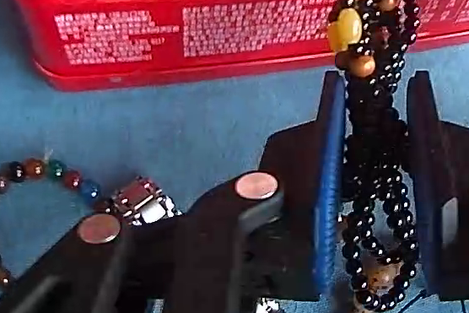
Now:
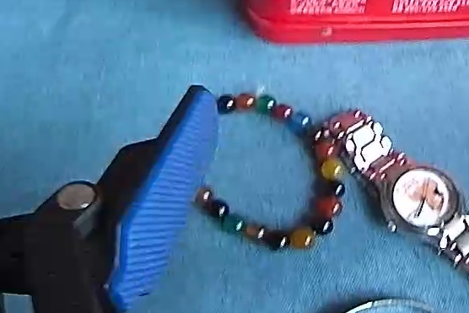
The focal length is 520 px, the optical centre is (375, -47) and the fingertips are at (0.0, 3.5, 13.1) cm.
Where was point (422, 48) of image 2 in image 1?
[228, 88]
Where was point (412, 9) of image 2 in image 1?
[208, 52]
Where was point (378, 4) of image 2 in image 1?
[165, 51]
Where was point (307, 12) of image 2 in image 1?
[87, 63]
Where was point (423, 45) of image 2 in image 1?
[229, 83]
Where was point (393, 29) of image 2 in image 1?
[191, 71]
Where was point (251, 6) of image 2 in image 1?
[34, 52]
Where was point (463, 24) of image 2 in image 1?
[274, 60]
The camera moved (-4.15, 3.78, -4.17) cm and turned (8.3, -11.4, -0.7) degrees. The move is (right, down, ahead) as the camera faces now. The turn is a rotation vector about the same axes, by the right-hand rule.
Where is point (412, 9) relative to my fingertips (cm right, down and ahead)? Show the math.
Same point in image 1: (208, 52)
Lens distortion: large, but it mostly cancels out here
Corrected for the turn = (208, 52) rotated by (-8.3, 11.4, 0.7) degrees = (311, 125)
Parallax in y = 125 - 9 = 116 px
Pixels from centre = 125 - (-47) = 172 px
Depth = (focal length * move down - pixels from centre * move ahead) / parallax = (520 * 3.78 - 172 * (-4.17)) / 116 = (1965.6 - (-717.24)) / 116 = 2682.84 / 116 = 23.1 cm
Right of the camera = (x - centre x) * depth / focal length = (412 - 375) * 23.1 / 520 = 1.6 cm
Down from the camera = (y - centre y) * depth / focal length = (9 - (-47)) * 23.1 / 520 = 2.5 cm
From the fingertips = (right, down, depth) - fingertips = (1.6, 2.5, 23.1) - (0.0, 3.5, 13.1) = (1.6, -1.0, 10.0) cm
Between the fingers? no
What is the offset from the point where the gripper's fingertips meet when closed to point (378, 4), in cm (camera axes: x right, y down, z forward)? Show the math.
Same point in image 1: (165, 51)
Lens distortion: large, but it mostly cancels out here
Corrected for the turn = (165, 51) rotated by (-8.3, 11.4, 0.7) degrees = (271, 122)
Parallax in y = 122 - 4 = 118 px
Pixels from centre = 122 - (-47) = 169 px
Depth = (focal length * move down - pixels from centre * move ahead) / parallax = (520 * 3.78 - 169 * (-4.17)) / 118 = (1965.6 - (-704.73)) / 118 = 2670.33 / 118 = 22.6 cm
Right of the camera = (x - centre x) * depth / focal length = (378 - 375) * 22.6 / 520 = 0.1 cm
Down from the camera = (y - centre y) * depth / focal length = (4 - (-47)) * 22.6 / 520 = 2.2 cm
From the fingertips = (right, down, depth) - fingertips = (0.1, 2.2, 22.6) - (0.0, 3.5, 13.1) = (0.1, -1.3, 9.5) cm
Between the fingers? no
